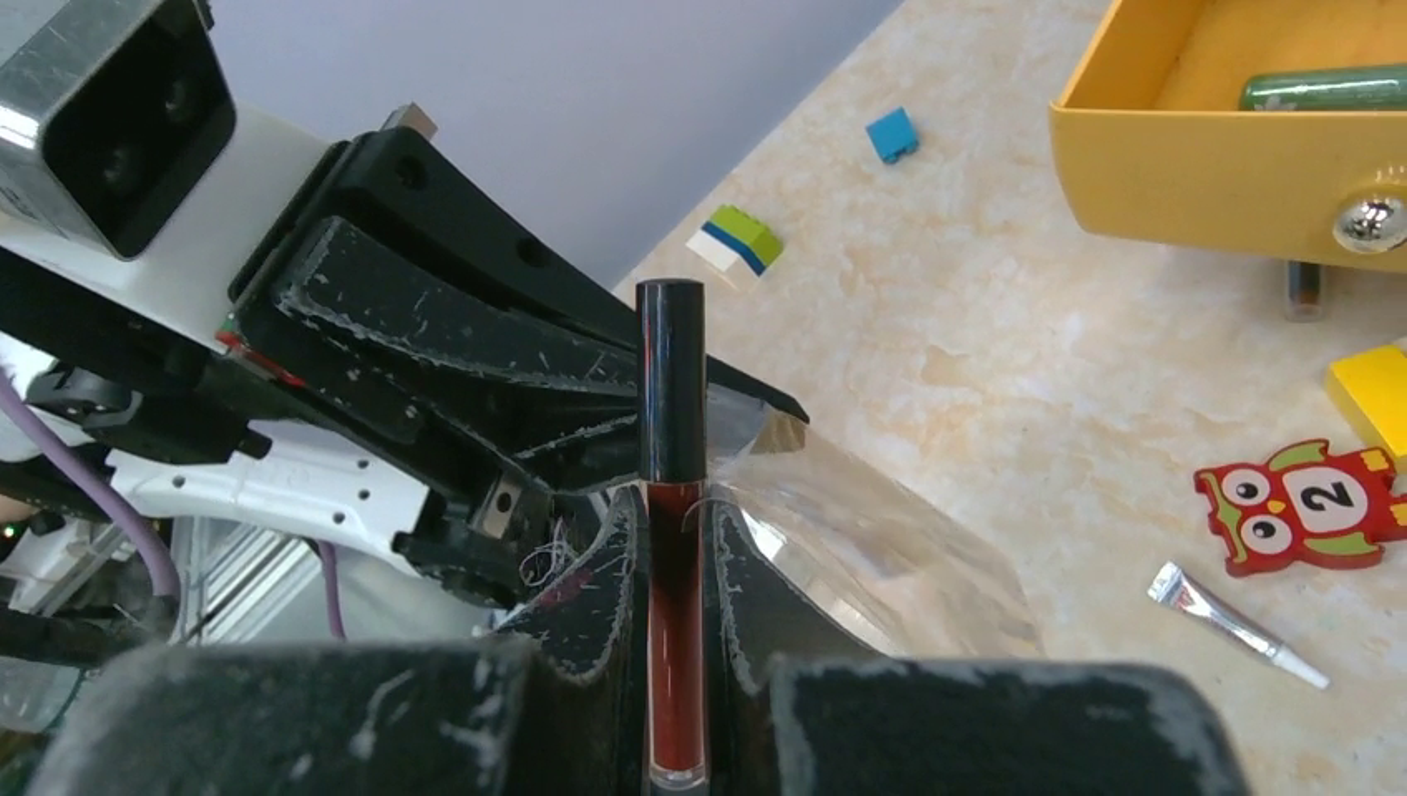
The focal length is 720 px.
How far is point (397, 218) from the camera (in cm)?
16.1
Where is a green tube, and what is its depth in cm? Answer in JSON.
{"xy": [1364, 87], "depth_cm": 28.3}
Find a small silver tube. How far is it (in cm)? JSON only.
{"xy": [1175, 589], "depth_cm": 33.2}
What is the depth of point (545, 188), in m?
0.678
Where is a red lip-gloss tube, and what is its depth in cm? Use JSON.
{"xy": [666, 297], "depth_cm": 13.4}
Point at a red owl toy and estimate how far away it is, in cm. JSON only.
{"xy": [1306, 506], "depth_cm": 31.0}
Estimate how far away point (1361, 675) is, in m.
0.289
